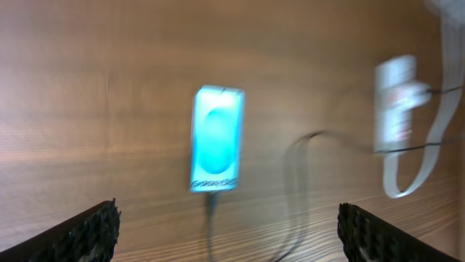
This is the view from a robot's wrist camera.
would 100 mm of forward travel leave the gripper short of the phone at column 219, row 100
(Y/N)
Y.
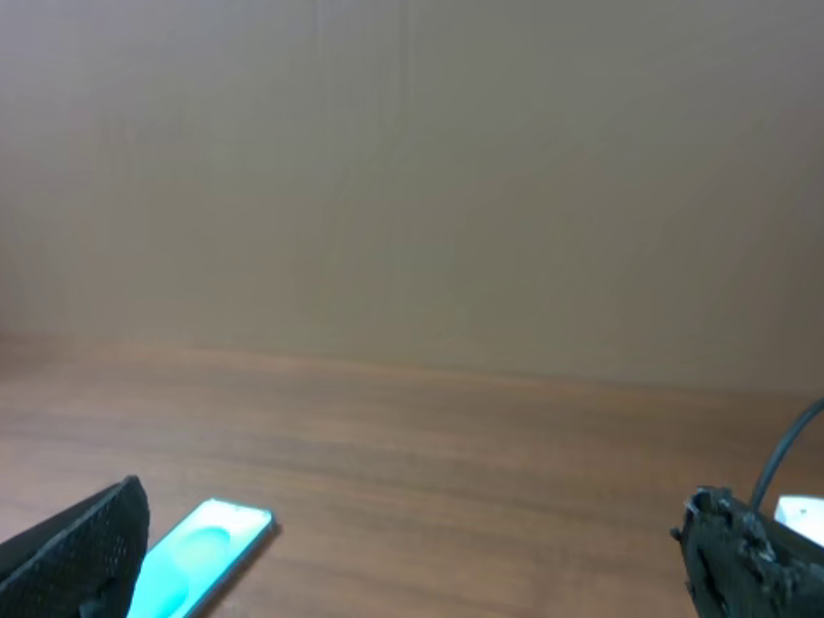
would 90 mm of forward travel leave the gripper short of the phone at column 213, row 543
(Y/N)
Y.
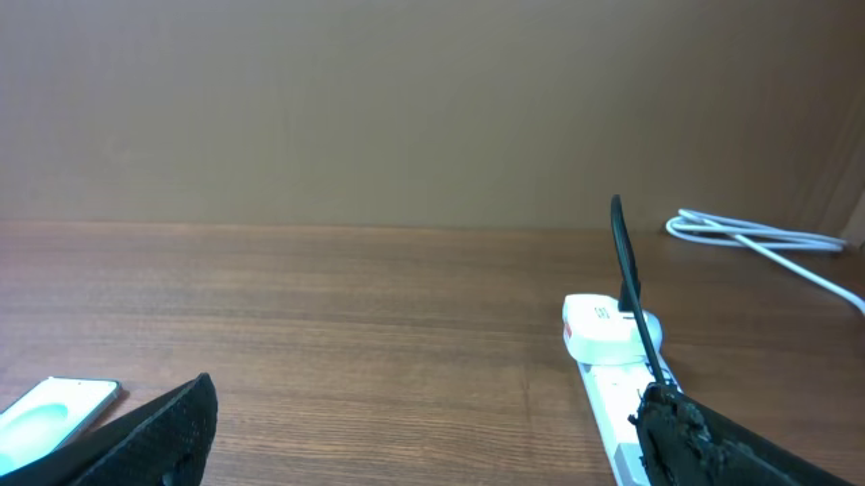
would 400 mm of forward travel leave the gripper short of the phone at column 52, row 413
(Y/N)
N.
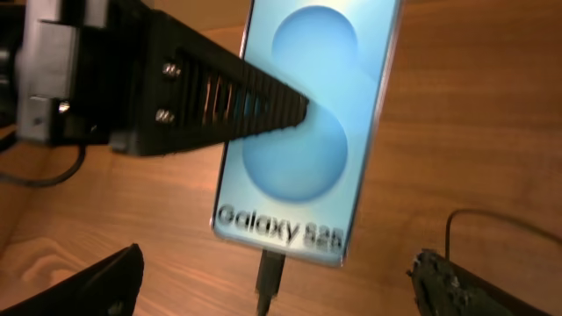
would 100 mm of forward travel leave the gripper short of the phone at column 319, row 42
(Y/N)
N.
